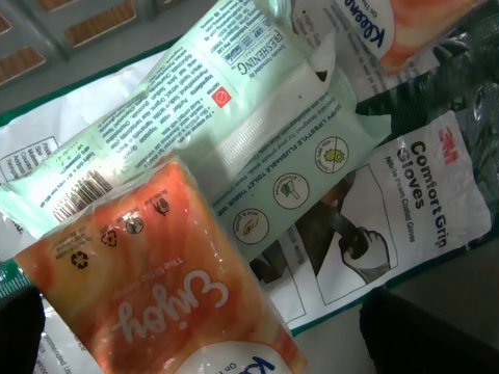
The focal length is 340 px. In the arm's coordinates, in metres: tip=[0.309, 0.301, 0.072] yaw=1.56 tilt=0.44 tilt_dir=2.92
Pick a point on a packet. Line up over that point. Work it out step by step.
Packet: at (138, 271)
Going straight down, the gripper lands at: (196, 306)
Gap right in the image ≈ -0.015 m
Gap up in the image ≈ 0.012 m
Image right, in the arm's axes = (cos(yaw), sin(yaw)) = (cos(1.56), sin(1.56)) = (0.011, 1.000)
Image up, in the arm's axes = (-sin(yaw), cos(yaw)) = (-1.000, 0.011)
Move = gap right × image right + gap up × image up = -0.015 × (0.011, 1.000) + 0.012 × (-1.000, 0.011) = (-0.012, -0.015) m
Target = tip + move = (0.309, 0.301) + (-0.012, -0.015) = (0.297, 0.286) m
Length of the move = √((-0.012)² + (-0.015)²) = 0.019 m
Already lined up (within 0.02 m)? 0.019 < 0.02, so yes
